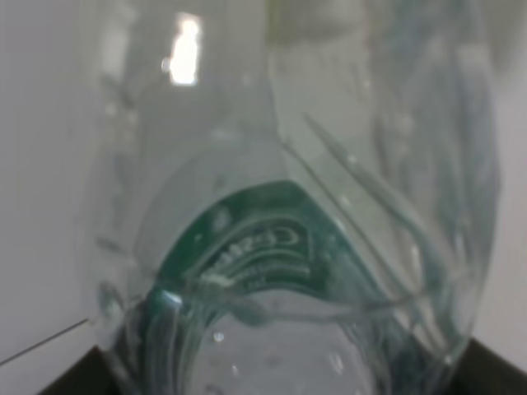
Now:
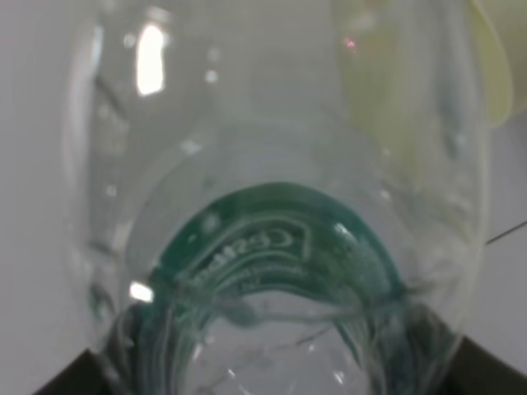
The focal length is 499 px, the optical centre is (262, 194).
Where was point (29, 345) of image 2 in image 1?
out of view
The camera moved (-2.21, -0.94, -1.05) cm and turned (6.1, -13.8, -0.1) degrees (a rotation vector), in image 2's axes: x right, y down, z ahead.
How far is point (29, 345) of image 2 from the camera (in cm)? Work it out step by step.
In image 1: out of view, so can't triangulate
Depth ≈ 31.8 cm
